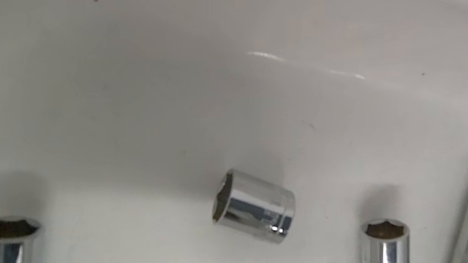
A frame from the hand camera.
To grasp the short silver socket at pixel (254, 205), the gripper must open about 0.015 metres.
The object referred to as the short silver socket at pixel (254, 205) is roughly 0.024 metres long.
The camera sees the short shiny steel socket at pixel (7, 238) at a depth of 0.102 metres.
